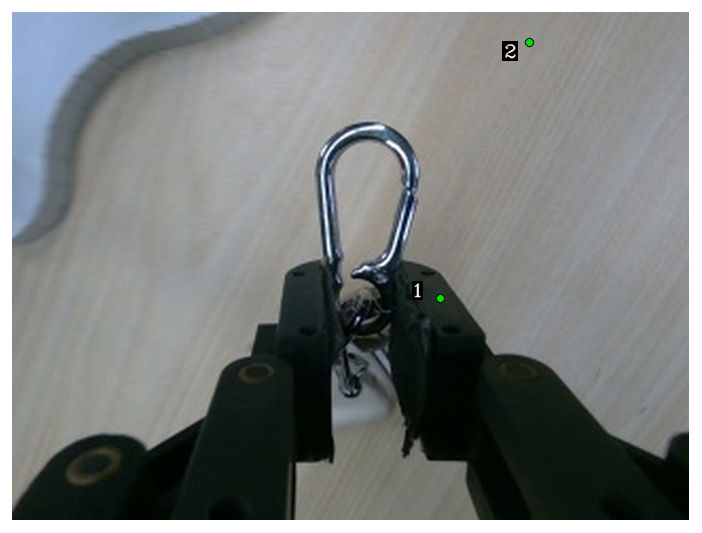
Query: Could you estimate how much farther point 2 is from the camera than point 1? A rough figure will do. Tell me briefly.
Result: 8 centimeters.
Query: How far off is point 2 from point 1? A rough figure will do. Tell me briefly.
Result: I'd say 13 centimeters.
